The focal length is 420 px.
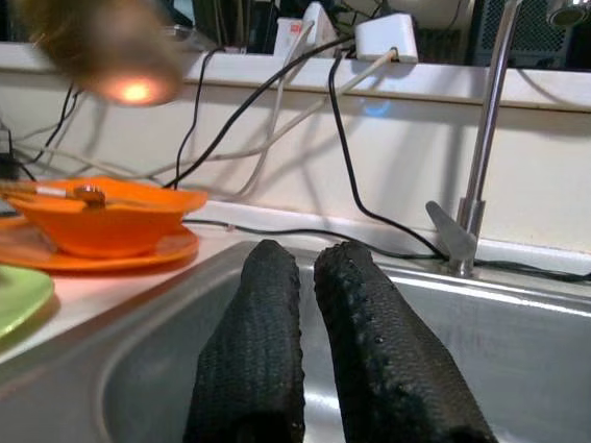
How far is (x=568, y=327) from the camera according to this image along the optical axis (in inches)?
17.29

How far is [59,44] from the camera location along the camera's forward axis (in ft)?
0.53

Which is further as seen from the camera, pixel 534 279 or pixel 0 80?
pixel 0 80

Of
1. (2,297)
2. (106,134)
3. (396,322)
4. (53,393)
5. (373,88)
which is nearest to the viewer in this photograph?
(396,322)

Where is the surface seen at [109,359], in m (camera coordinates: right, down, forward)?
(-0.105, 0.078, 0.236)

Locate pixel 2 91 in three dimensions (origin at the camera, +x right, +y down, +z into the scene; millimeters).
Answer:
(-502, -224, 708)

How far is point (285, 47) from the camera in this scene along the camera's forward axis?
2.001 ft

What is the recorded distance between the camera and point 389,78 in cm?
51.9

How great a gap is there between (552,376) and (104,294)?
1.461 feet

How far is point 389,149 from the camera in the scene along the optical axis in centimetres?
56.0

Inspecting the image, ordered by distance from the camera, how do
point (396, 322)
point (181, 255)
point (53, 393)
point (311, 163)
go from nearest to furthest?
point (396, 322) < point (53, 393) < point (181, 255) < point (311, 163)

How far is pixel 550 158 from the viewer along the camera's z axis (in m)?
0.51

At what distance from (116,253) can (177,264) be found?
0.06 meters

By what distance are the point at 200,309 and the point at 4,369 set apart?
0.17 meters

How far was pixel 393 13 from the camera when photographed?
0.49m

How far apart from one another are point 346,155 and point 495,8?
30.6 centimetres

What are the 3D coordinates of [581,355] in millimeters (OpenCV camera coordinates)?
(289, 136, 436)

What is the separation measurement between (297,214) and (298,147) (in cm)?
9.4

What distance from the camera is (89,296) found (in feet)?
1.04

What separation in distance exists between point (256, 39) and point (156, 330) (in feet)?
1.57

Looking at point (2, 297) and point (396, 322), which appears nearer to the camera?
point (396, 322)

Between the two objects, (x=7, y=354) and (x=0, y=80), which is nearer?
(x=7, y=354)

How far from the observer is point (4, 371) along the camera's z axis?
20.5 centimetres
